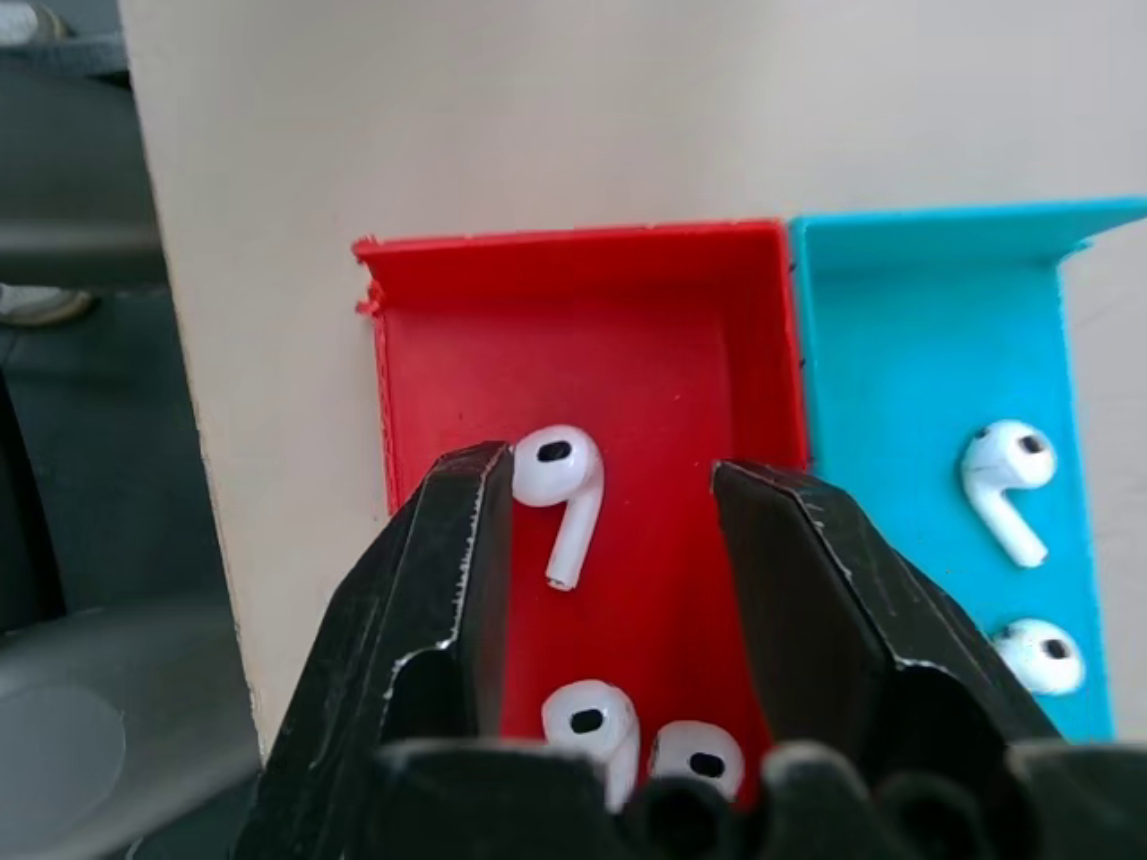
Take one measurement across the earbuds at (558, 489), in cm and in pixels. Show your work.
True size ≈ 3.1 cm
Endpoints: (558, 425), (558, 588)
Apparent size = 588 − 425 = 163 px
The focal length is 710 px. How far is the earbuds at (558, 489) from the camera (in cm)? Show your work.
Depth = focal length × true size / apparent size = 710 × 3.1 / 163 = 13.5 cm
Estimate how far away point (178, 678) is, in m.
0.264
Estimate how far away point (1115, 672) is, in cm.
15.1
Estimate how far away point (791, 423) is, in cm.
11.7
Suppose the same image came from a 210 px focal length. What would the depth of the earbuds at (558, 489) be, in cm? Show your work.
Depth = focal length × true size / apparent size = 210 × 3.1 / 163 = 4.0 cm
